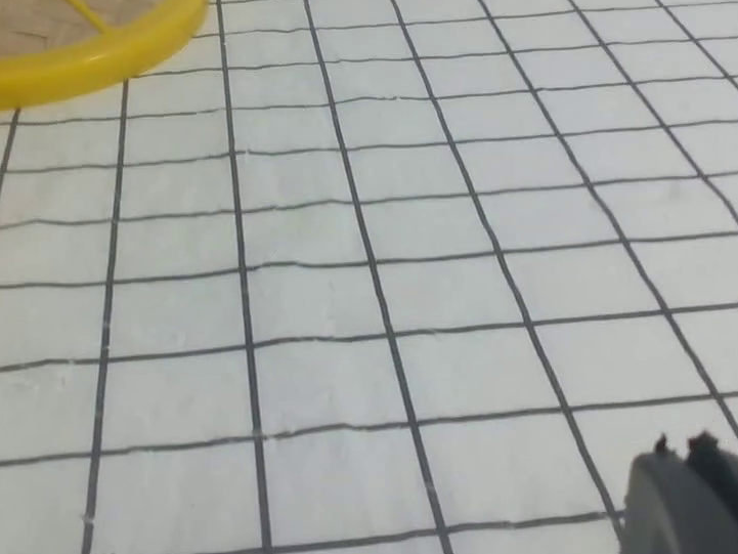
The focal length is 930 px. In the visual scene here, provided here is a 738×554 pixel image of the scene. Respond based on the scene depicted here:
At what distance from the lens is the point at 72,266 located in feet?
1.112

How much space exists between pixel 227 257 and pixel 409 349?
0.268 feet

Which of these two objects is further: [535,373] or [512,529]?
[535,373]

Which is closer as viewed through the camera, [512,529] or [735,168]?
[512,529]

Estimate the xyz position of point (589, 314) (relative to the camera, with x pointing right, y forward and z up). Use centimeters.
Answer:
(7.6, 32.4, -1.3)

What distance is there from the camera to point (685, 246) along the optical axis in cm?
35.5

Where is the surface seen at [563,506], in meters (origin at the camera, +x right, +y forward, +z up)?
(0.054, 0.262, -0.064)

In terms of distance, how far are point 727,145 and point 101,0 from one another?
0.302 metres

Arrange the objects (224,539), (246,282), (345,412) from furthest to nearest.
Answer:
(246,282)
(345,412)
(224,539)

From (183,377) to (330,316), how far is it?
0.181ft

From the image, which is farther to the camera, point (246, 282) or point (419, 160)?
point (419, 160)

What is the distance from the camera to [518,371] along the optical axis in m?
0.303

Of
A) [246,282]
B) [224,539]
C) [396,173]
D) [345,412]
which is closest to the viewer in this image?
[224,539]

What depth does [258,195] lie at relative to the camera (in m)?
0.377

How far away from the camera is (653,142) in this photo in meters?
0.411

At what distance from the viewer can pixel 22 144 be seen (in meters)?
0.402

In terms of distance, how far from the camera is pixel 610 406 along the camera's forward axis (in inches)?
11.47

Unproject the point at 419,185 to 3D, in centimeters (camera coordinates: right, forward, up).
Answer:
(2.0, 38.3, 3.7)

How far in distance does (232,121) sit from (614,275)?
0.185 metres

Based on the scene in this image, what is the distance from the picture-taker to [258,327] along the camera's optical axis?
316 mm

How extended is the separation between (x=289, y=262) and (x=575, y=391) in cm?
11.4

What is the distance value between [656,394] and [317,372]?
0.350ft

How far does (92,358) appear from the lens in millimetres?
303
